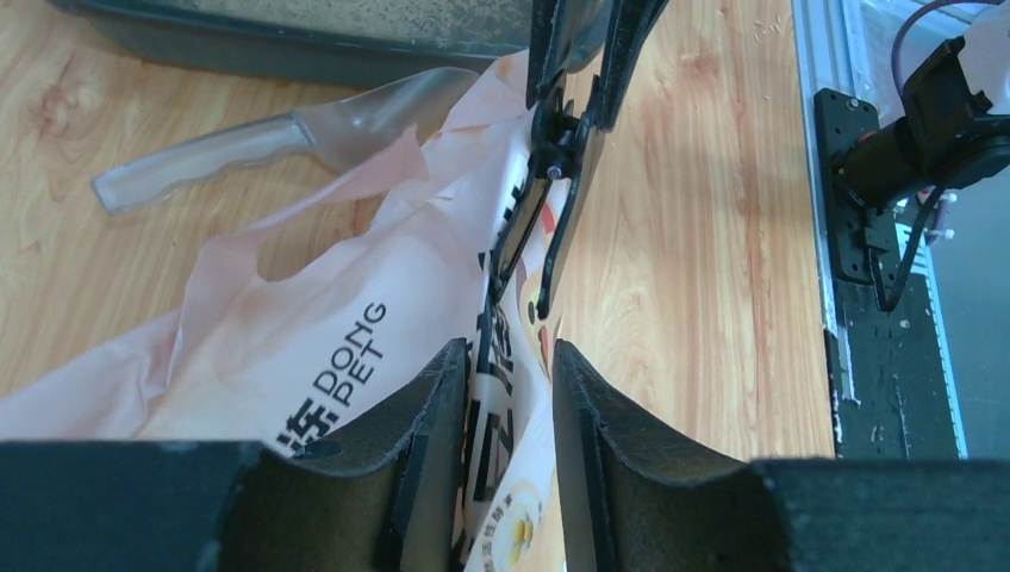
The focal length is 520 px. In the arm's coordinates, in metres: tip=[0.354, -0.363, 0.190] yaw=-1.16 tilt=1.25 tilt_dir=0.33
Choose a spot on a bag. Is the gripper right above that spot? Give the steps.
Bag: at (272, 360)
Spot straight below the gripper: (509, 351)
Gap right in the picture: about -0.068 m
Gap up in the picture: about -0.002 m
Picture right, in the arm's axes = (cos(yaw), sin(yaw)) = (cos(-1.16), sin(-1.16)) = (0.399, -0.917)
Picture up, in the arm's axes = (-sin(yaw), cos(yaw)) = (0.917, 0.399)
Move = gap right * picture right + gap up * picture up = -0.068 * (0.399, -0.917) + (-0.002) * (0.917, 0.399) = (-0.029, 0.062) m
New position = tip + move = (0.354, -0.363) + (-0.029, 0.062) = (0.325, -0.301) m
Length of the move = sqrt((-0.029)^2 + 0.062^2) = 0.068 m
Lined up (within 0.02 m)? 0.068 >= 0.02, so no
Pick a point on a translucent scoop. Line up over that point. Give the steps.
Translucent scoop: at (345, 130)
Spot straight below the gripper: (509, 351)
Gap right in the picture: about -0.071 m
Gap up in the picture: about 0.157 m
Picture right, in the arm's axes = (cos(yaw), sin(yaw)) = (cos(-1.16), sin(-1.16)) = (0.399, -0.917)
Picture up, in the arm's axes = (-sin(yaw), cos(yaw)) = (0.917, 0.399)
Move = gap right * picture right + gap up * picture up = -0.071 * (0.399, -0.917) + 0.157 * (0.917, 0.399) = (0.116, 0.128) m
New position = tip + move = (0.354, -0.363) + (0.116, 0.128) = (0.470, -0.235) m
Length of the move = sqrt(0.116^2 + 0.128^2) = 0.173 m
Lined up before moving (within 0.02 m)? 0.173 >= 0.02, so no
